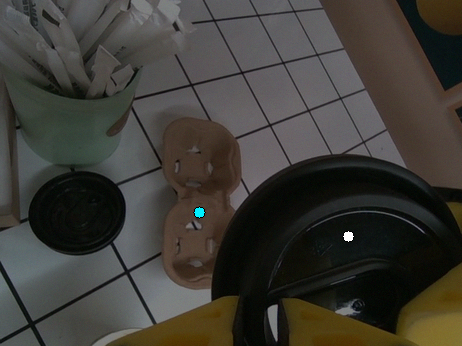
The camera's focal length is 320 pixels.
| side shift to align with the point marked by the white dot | Right by 0.03 m. |
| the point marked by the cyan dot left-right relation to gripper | Left. |
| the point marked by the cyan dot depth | 0.41 m. |
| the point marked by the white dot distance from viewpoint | 0.10 m. |
